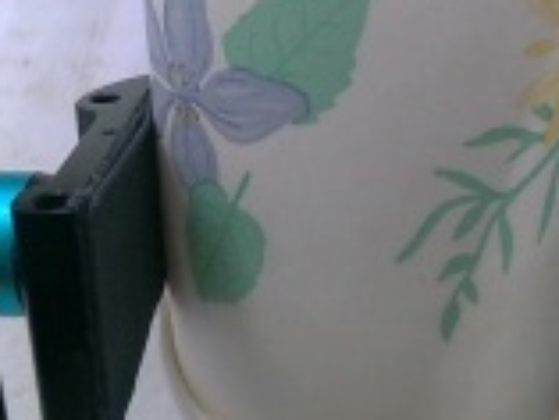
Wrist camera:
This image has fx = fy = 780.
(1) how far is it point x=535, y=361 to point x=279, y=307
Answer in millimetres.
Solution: 30 mm
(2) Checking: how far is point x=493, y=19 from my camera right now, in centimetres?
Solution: 6.7 cm
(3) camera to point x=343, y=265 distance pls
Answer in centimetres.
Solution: 7.9 cm
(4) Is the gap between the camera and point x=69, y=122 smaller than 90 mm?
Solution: nope
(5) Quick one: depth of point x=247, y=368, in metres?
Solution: 0.089 m
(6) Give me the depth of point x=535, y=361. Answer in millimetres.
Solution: 87 mm
